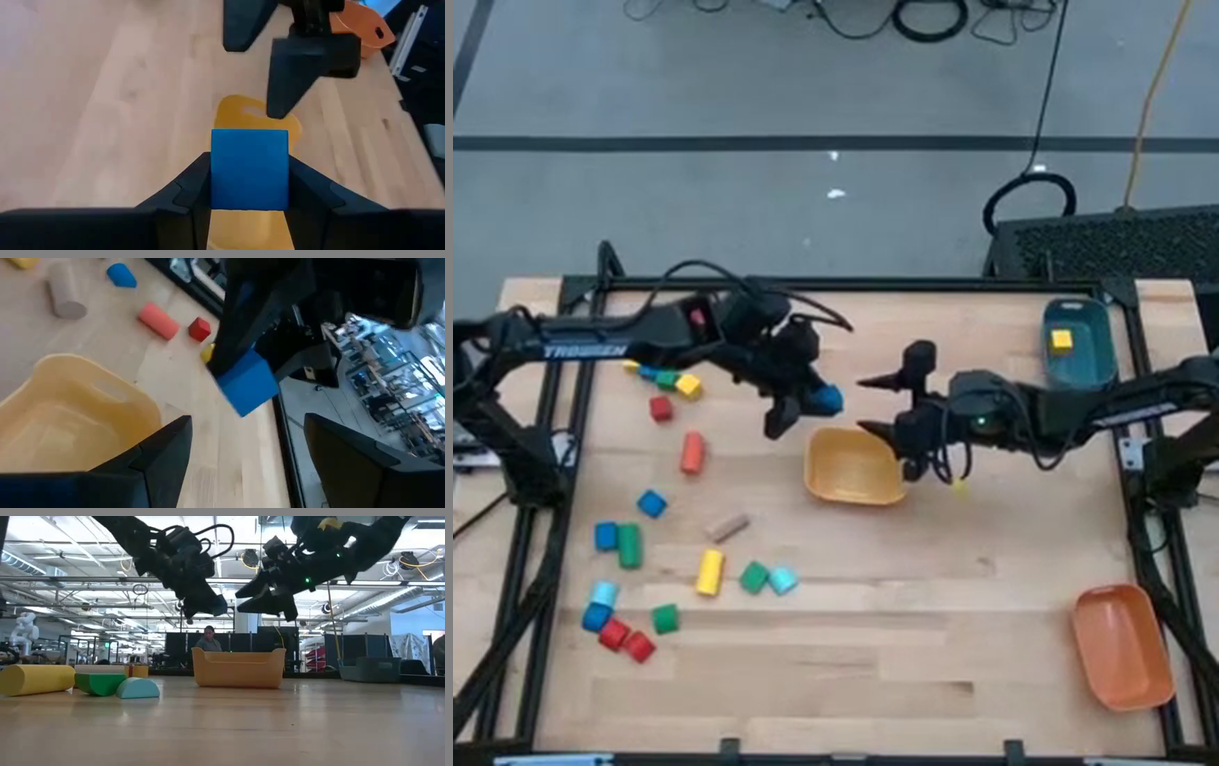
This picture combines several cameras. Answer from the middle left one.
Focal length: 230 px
Along the direction of approach, how far does the cube @ (247, 384) lie ahead of the tips?
A: 0.9 in
B: 1.7 in
=> A: 0.9 in
What left/right and up/down correction puts the cube @ (247, 384) dead ahead of the jaws?
=> Right 0.1 in, up 0.4 in.
